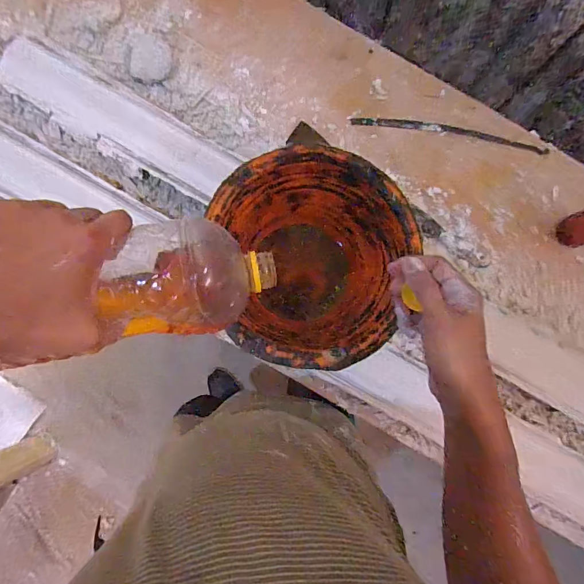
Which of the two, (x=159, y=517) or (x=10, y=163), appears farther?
(x=10, y=163)

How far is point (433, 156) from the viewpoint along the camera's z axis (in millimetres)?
685

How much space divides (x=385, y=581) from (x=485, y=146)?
2.240 ft

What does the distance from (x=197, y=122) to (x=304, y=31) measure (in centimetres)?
26.6

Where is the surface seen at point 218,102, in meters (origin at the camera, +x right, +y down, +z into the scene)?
(-0.128, -0.332, 0.668)

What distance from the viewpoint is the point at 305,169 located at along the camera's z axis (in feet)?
1.55

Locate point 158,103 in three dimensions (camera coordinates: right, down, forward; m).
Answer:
(-0.227, -0.319, 0.646)

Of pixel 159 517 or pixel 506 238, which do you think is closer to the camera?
pixel 159 517

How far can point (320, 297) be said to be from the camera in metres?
0.59

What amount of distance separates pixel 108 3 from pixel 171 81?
0.19m

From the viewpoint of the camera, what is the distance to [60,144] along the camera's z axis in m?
0.62

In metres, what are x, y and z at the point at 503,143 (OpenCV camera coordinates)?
(0.379, -0.266, 0.684)

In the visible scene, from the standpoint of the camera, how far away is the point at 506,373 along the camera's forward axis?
64.1cm

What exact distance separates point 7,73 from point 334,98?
54.2 centimetres

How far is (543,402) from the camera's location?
0.62 meters

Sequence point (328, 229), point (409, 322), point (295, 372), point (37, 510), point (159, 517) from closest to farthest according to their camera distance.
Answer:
point (159, 517), point (409, 322), point (328, 229), point (295, 372), point (37, 510)

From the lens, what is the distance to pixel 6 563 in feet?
4.49

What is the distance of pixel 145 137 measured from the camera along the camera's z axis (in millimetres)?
587

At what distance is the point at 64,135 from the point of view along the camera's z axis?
621 mm

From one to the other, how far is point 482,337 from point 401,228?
18.3 cm

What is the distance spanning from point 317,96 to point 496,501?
65.1cm

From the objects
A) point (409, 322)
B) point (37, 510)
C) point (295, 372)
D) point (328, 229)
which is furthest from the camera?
point (37, 510)

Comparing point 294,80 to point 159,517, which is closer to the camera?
point 159,517
